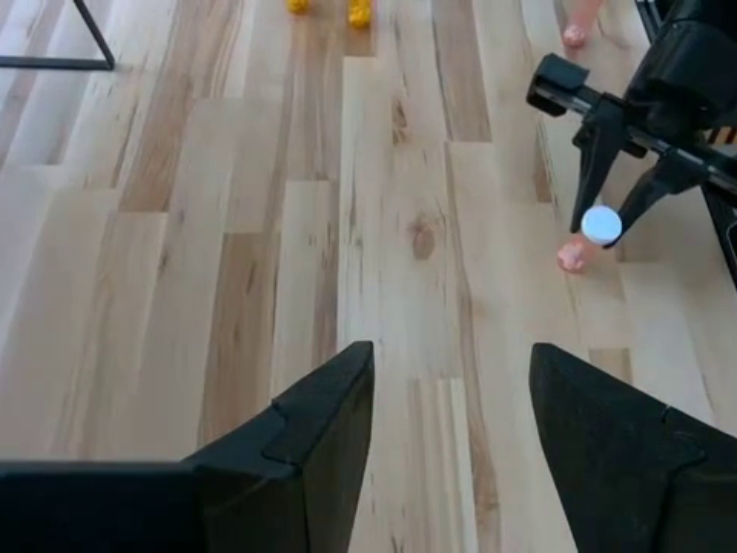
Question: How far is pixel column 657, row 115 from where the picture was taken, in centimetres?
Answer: 31.6

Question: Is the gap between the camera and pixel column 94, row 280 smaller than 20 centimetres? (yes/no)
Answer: no

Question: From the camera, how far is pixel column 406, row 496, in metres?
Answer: 0.311

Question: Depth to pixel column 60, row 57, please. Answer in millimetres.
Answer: 470

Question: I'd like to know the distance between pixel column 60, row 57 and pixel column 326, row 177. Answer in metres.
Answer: 0.272

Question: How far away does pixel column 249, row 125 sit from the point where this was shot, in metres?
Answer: 0.437

